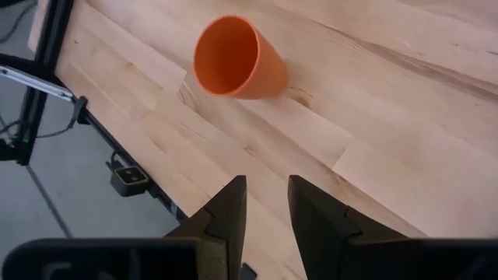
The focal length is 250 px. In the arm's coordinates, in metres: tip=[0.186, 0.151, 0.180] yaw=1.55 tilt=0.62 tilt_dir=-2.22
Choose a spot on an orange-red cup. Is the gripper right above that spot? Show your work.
Orange-red cup: pixel (233, 57)
Where the gripper would land: (344, 156)
Error right in the picture ≈ -0.119 m
Error up in the picture ≈ 0.119 m
Picture right, in the arm's axes = (cos(yaw), sin(yaw)) = (cos(1.55), sin(1.55)) = (0.021, 1.000)
Picture up, in the arm's axes = (-sin(yaw), cos(yaw)) = (-1.000, 0.021)
Move = error right × picture right + error up × picture up = -0.119 × (0.021, 1.000) + 0.119 × (-1.000, 0.021) = (-0.121, -0.117) m
Target = tip + move = (0.186, 0.151) + (-0.121, -0.117) = (0.065, 0.034) m
Length of the move = √((-0.121)² + (-0.117)²) = 0.168 m
Lined up (within 0.02 m)? 0.168 ≥ 0.02, so no
